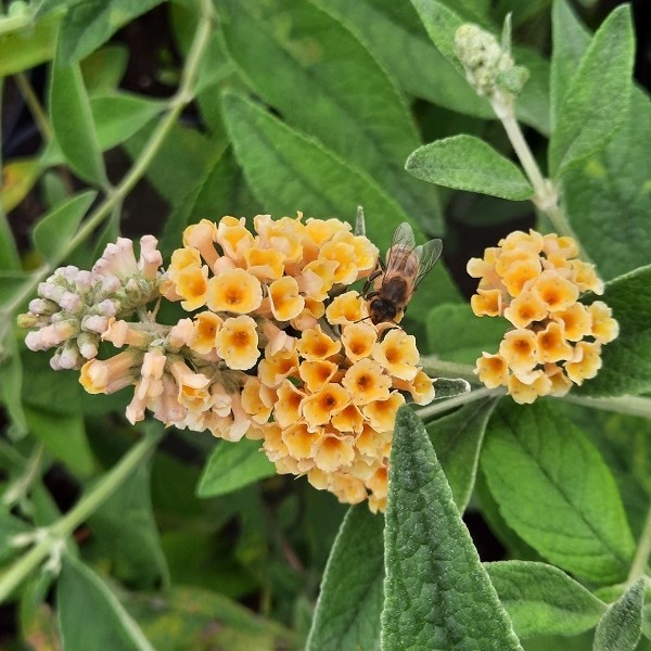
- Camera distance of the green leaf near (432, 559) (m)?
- 0.160 metres.
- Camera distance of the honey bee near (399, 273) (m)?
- 0.187 metres.
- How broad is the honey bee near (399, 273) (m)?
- 0.007 metres.
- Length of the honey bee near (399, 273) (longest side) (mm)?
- 16 millimetres.
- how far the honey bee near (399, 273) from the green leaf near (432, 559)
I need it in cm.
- 4.8 centimetres.
